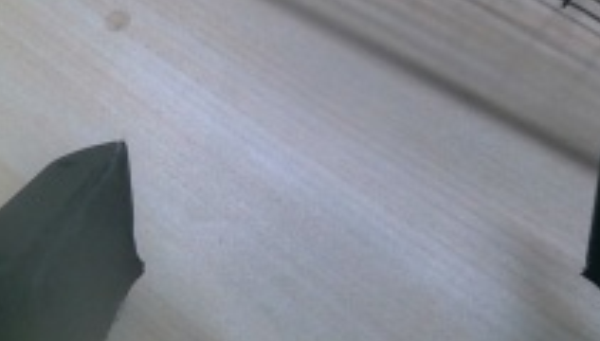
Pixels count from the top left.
1. Is the point at (115, 80) farther from the camera than the point at (81, 174)?
yes
2. The point at (265, 206) — depth?
12.8cm
3. Depth of the point at (473, 254) from the viewer?
12.1cm
4. How far does the point at (228, 9) lie from the point of view of this shot?
14.8cm
